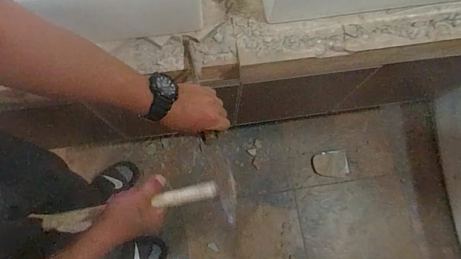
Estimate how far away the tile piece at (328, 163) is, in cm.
133.2
